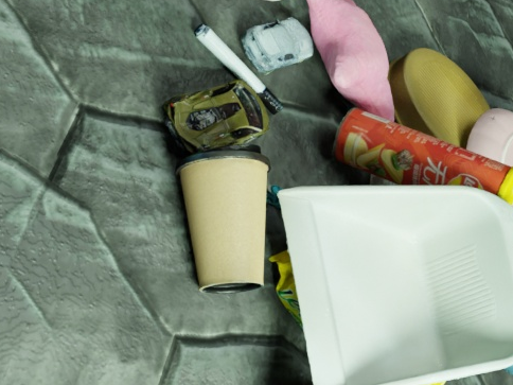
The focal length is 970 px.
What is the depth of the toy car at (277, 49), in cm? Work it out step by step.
Edge pixels: (245, 55), (309, 33)
Physical size parallel to the image plane ≈ 8.0 cm
Size in pixels = √((309 - 245)² + (55 - 33)²) = 68 px
Depth = focal length × physical size / size in pixels = 970 × 8.0 / 68 = 114.1 cm
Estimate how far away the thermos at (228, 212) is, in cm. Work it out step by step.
Edge pixels: (222, 149), (229, 290)
Physical size parallel to the image plane ≈ 13.7 cm
Size in pixels = √((229 - 222)² + (290 - 149)²) = 141 px
Depth = focal length × physical size / size in pixels = 970 × 13.7 / 141 = 94.2 cm
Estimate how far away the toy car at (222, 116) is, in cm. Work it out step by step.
Edge pixels: (170, 134), (266, 106)
Physical size parallel to the image plane ≈ 10.5 cm
Size in pixels = √((266 - 170)² + (134 - 106)²) = 100 px
Depth = focal length × physical size / size in pixels = 970 × 10.5 / 100 = 101.8 cm
